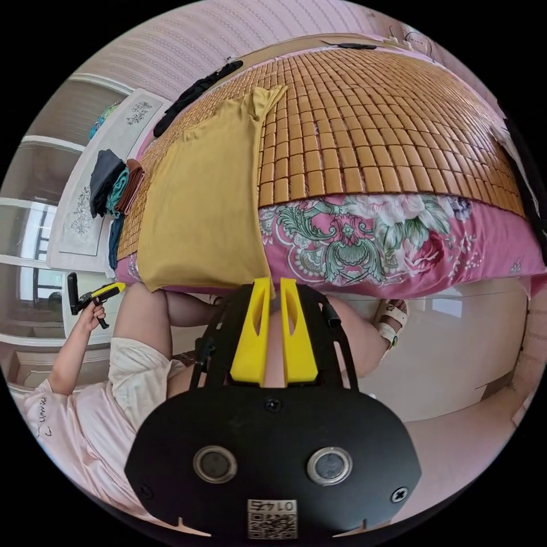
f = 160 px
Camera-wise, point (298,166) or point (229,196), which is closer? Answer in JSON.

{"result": "point (298,166)"}

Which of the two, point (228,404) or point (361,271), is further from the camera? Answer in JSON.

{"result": "point (361,271)"}

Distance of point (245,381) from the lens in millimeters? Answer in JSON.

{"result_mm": 57}

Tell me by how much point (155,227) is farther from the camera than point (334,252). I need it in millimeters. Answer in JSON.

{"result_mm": 176}

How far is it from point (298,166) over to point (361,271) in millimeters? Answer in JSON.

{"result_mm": 170}

